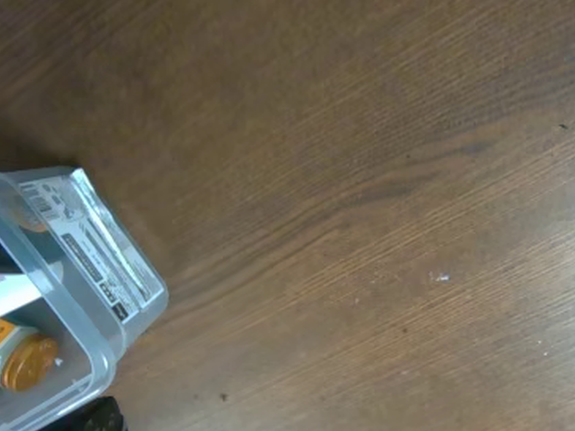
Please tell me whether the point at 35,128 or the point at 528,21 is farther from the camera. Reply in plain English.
The point at 35,128 is further away.
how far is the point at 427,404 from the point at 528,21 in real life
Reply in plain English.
It comes to 9.9 in.
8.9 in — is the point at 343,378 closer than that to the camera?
No
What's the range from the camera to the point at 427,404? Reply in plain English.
The point at 427,404 sits about 13.3 in away.
